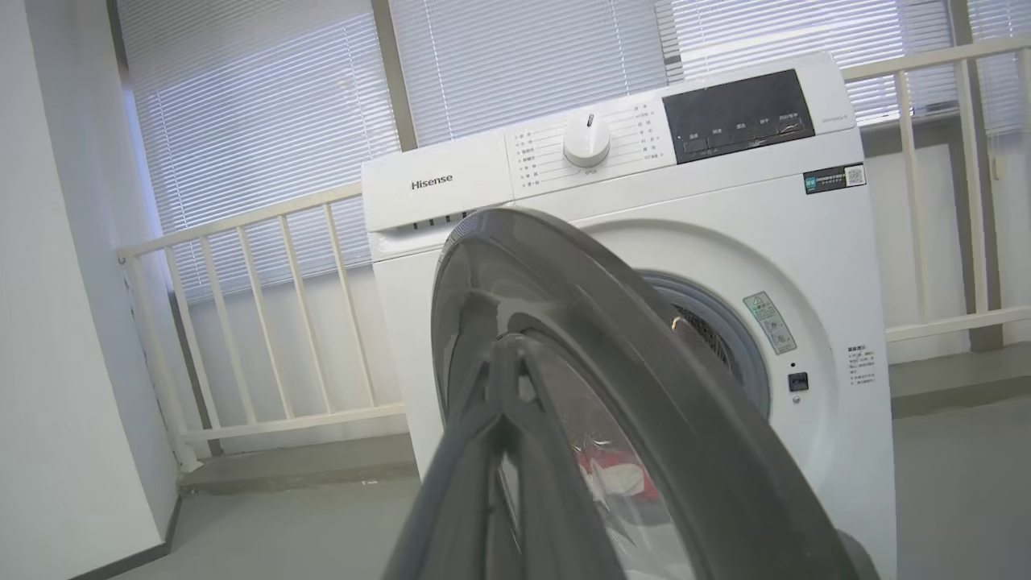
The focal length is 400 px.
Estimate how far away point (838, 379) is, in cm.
42.2
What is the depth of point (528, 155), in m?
0.457
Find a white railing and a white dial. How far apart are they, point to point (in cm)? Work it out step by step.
White railing: at (234, 224), depth ~ 110.5 cm
White dial: at (585, 142), depth ~ 43.9 cm
Difference across the image ~ 87.3 cm
Depth difference = 110.5 - 43.9 = 66.6 cm
Total distance = sqrt(difference across the image**2 + depth difference**2) = sqrt(87.3**2 + 66.6**2) = 109.8 cm
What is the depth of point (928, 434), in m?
0.927
